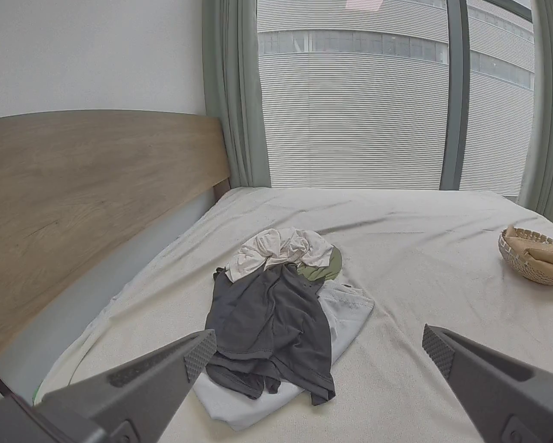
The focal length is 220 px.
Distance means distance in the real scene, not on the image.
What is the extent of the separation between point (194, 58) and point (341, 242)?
4.271 ft

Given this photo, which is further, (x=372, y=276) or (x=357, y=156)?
(x=357, y=156)

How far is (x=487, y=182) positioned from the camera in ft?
3.986

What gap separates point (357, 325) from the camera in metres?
0.404

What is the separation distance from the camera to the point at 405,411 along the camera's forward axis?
23.3 centimetres

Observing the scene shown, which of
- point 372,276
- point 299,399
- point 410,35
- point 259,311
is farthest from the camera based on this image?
point 410,35

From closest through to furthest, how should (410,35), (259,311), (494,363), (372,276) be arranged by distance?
(494,363)
(259,311)
(372,276)
(410,35)

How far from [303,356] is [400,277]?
0.360 meters

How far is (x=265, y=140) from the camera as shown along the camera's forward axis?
4.574 feet

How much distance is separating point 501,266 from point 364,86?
1.334 m

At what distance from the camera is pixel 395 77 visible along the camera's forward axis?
1209mm

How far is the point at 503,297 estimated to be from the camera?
1.203 ft

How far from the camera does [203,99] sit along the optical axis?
1.280 meters

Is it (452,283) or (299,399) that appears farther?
(452,283)

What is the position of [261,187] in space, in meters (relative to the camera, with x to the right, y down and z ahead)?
(-0.102, -0.219, 1.462)

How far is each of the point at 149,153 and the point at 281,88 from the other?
101.3cm

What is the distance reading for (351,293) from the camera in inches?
18.99

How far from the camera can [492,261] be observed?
1.630 feet

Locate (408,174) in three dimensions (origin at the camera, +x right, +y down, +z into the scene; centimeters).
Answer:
(95.1, -35.1, 141.6)

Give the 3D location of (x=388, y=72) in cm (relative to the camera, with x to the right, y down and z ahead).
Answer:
(72.2, -101.8, 120.6)

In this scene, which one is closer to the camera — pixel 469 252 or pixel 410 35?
pixel 469 252

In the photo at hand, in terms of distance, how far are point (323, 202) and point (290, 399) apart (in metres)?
0.941

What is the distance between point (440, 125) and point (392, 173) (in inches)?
20.77
